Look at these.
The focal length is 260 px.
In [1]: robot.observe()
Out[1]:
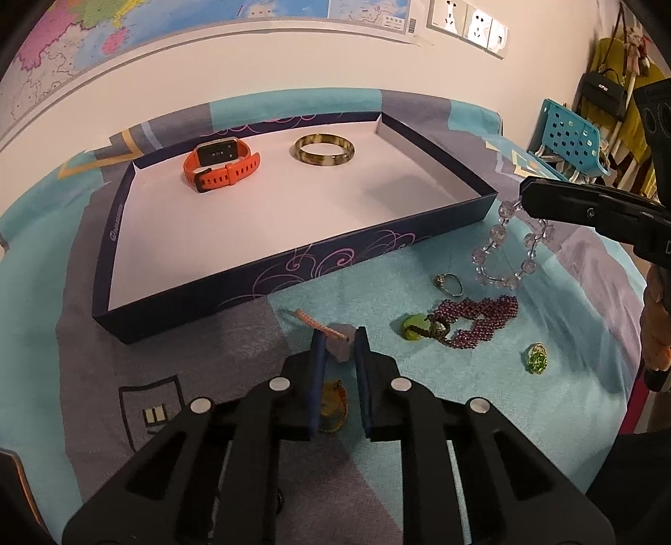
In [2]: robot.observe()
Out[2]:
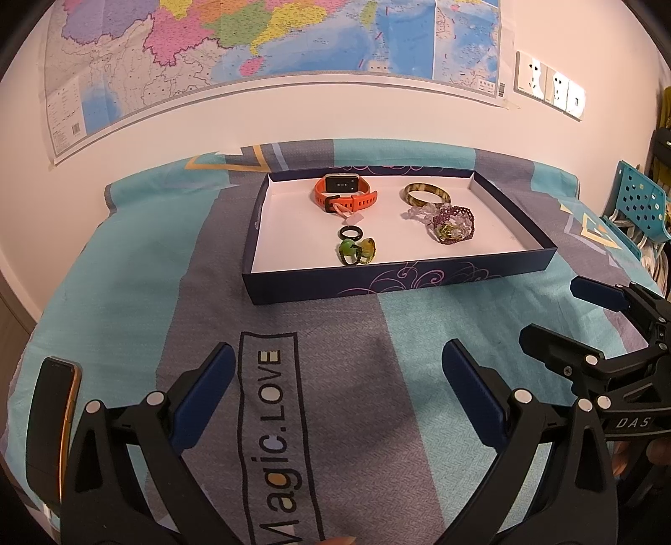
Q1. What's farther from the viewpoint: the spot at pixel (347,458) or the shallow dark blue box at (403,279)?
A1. shallow dark blue box at (403,279)

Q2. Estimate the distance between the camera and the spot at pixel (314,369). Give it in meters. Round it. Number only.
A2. 0.15

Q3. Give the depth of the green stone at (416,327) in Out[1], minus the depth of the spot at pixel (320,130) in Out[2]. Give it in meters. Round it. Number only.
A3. -0.23

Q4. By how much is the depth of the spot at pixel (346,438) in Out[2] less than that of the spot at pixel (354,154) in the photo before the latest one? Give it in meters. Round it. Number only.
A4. 0.12

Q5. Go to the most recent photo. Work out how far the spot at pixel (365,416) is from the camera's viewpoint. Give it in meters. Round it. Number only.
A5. 0.13

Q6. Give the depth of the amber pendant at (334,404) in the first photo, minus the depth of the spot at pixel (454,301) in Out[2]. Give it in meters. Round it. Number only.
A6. -0.09

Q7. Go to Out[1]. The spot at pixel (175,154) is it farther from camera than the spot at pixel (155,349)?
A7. Yes

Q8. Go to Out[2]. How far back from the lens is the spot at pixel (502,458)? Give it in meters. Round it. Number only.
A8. 0.04

